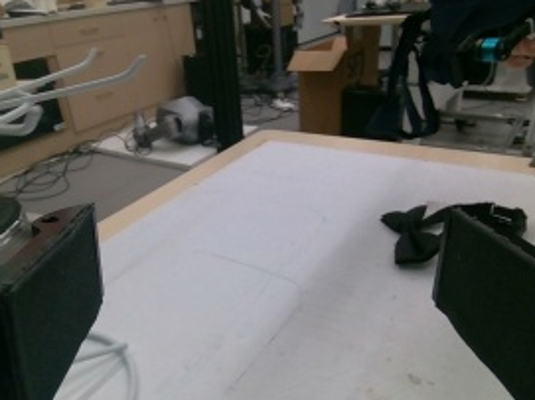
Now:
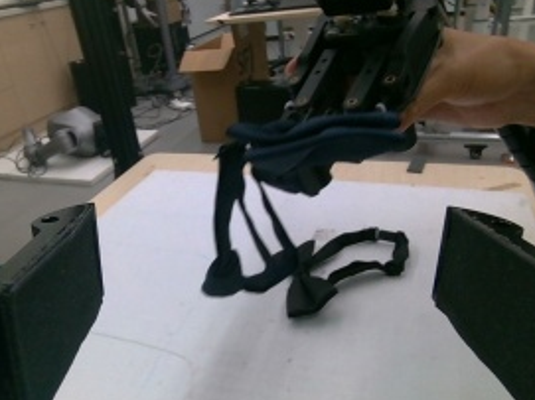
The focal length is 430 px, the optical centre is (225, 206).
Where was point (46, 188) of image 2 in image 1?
[149, 167]
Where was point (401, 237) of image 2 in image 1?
[519, 213]
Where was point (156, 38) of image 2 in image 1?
[267, 39]
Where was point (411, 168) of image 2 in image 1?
[534, 164]
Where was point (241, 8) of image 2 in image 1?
[359, 11]
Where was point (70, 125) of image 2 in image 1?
[177, 112]
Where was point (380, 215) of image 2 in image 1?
[496, 195]
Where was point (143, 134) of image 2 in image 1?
[245, 127]
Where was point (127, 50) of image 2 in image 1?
[237, 49]
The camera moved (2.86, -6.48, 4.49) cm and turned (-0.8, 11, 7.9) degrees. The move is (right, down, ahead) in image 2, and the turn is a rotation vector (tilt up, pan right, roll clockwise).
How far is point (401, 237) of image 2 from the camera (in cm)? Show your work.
Match in image 1: (519, 213)
Lens distortion: small
Without the rotation = (519, 213) rotated by (0.8, -11, -7.9) degrees = (409, 175)
Disparity in y = 175 - 237 = -62 px
Pixels from centre = 175 - 206 = -31 px
Depth = (focal length · move down - pixels from centre · move ahead) / disparity = (430 · (-6.48) - (-31) · 4.49) / (-62) = (-2786.4 - (-139.19)) / (-62) = -2647.21 / (-62) = 42.7 cm
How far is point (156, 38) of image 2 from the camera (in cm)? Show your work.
Match in image 1: (267, 39)
Lens distortion: small
Without the rotation = (267, 39) rotated by (0.8, -11, -7.9) degrees = (160, 33)
Disparity in y = 33 - 38 = -5 px, too small to triangulate
Depth by eye ≈ 355.8 cm
